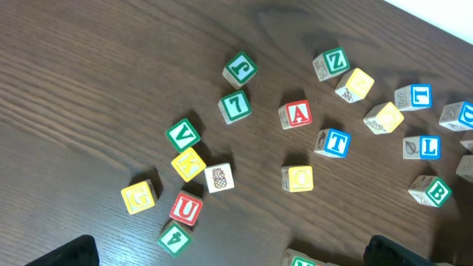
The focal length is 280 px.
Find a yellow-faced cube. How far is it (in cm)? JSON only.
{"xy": [188, 163], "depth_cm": 32.0}
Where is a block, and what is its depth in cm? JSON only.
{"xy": [461, 113], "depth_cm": 36.7}
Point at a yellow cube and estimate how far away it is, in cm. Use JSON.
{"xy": [138, 193], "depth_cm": 31.2}
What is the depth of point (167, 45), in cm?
35.1
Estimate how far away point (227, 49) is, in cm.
36.0
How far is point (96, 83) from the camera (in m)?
0.34
